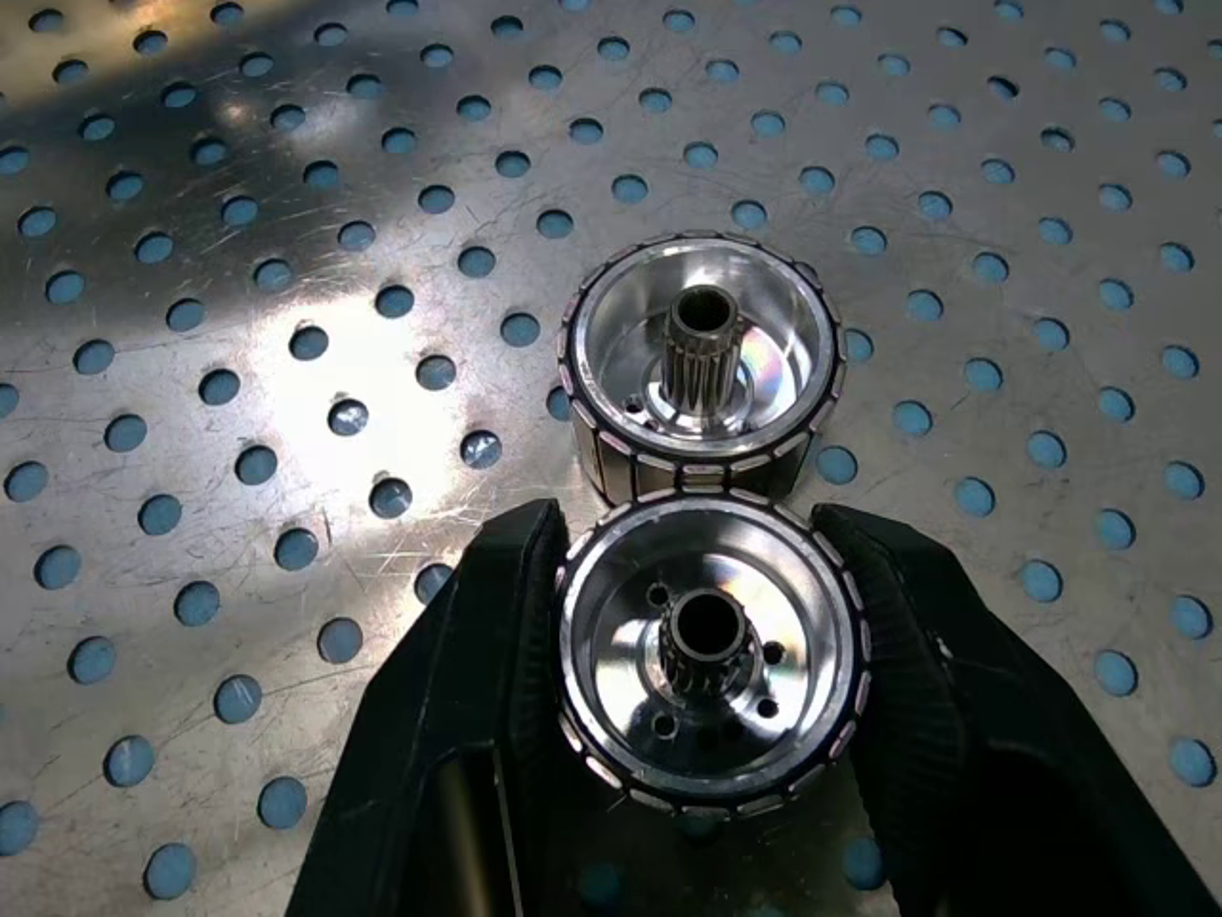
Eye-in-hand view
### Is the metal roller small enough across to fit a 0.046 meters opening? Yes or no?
yes

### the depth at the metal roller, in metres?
about 0.086 meters

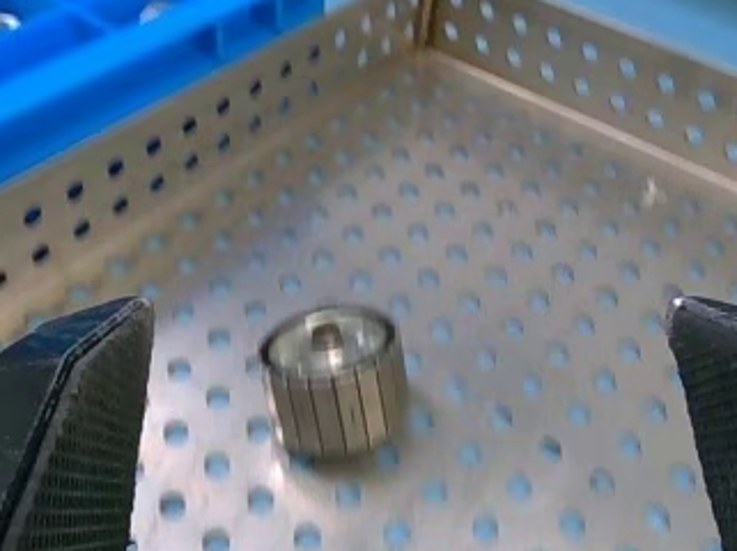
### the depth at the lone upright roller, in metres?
about 0.214 meters

